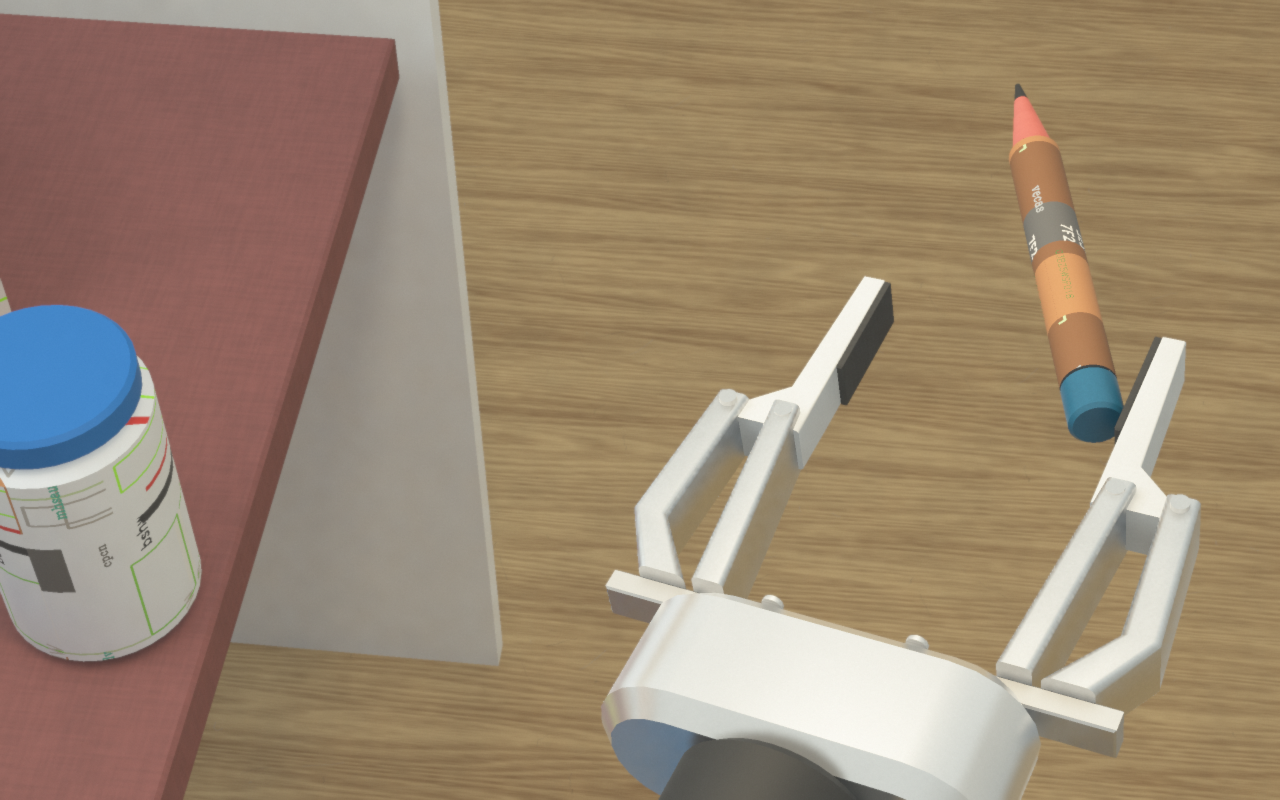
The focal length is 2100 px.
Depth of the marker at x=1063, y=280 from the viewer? The marker at x=1063, y=280 sits about 537 millimetres away.
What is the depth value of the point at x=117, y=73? 1101 millimetres, roughly.
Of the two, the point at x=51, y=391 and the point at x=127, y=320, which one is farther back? The point at x=127, y=320 is further away.
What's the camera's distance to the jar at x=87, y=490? Somewhere near 770 millimetres.
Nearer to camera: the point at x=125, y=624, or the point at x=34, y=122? That would be the point at x=125, y=624.
